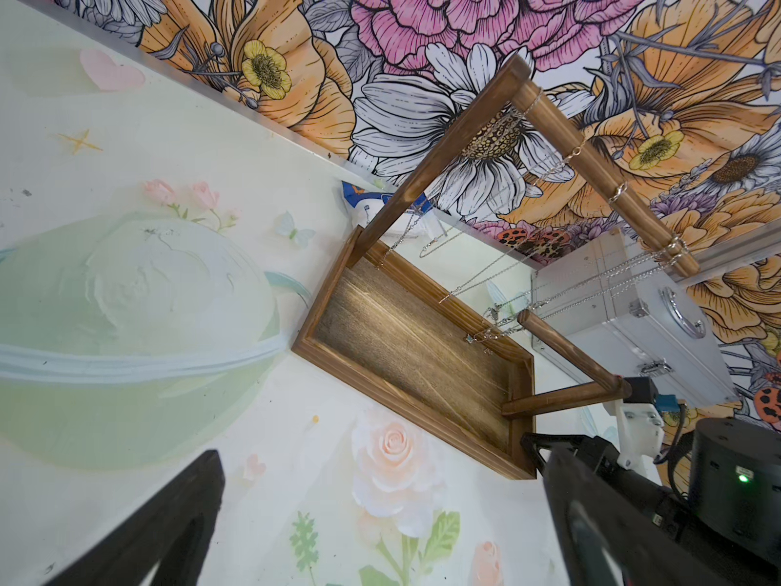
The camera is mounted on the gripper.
Question: By how much, and which way, is the brown wooden jewelry display stand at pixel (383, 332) off to the side of the gripper?
Answer: 0.5 centimeters left

Question: Suppose you drive the end effector forward by 13 centimeters. Would you still come up short of the brown wooden jewelry display stand? Yes or no?
Answer: yes

